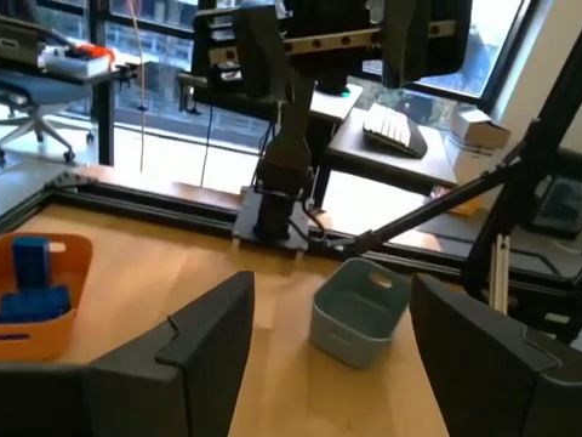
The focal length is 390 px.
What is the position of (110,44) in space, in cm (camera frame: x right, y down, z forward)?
(-146.4, -141.5, 320.3)

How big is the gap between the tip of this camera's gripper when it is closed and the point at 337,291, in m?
0.453

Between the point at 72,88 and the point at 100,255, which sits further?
the point at 72,88

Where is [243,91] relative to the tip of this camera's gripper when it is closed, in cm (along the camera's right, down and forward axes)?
(-4.9, -11.7, 19.1)

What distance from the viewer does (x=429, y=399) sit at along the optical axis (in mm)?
452

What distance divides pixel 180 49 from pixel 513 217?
3156mm

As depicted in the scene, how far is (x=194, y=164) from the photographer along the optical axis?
2914mm

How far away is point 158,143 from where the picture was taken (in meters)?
3.098

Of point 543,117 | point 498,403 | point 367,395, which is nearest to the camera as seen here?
point 498,403

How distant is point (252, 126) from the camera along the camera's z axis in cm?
325.5

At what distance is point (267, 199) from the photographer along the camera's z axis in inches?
25.42

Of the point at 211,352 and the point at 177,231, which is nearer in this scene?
the point at 211,352

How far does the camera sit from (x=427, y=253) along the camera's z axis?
721 mm

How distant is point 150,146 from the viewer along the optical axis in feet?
9.964

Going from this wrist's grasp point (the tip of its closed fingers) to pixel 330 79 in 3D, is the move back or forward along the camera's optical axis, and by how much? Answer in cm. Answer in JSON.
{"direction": "forward", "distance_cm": 19.3}

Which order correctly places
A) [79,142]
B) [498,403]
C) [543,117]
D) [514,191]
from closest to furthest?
[498,403] → [543,117] → [514,191] → [79,142]

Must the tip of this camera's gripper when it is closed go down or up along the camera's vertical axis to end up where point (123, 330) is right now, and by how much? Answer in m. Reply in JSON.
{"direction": "down", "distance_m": 0.109}

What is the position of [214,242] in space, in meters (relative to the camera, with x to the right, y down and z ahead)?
(-0.127, 0.039, 0.649)

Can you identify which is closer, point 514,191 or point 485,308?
point 485,308

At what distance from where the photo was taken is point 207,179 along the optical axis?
2.724 metres

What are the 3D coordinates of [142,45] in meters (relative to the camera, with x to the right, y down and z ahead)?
(-1.200, -1.395, 3.181)

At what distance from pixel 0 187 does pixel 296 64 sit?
2.524 meters

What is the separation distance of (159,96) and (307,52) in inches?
132.23

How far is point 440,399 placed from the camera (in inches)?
3.44

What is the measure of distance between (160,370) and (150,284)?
506 mm

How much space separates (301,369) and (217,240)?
10.93 inches

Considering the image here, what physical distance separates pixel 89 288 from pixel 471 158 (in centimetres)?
324.0
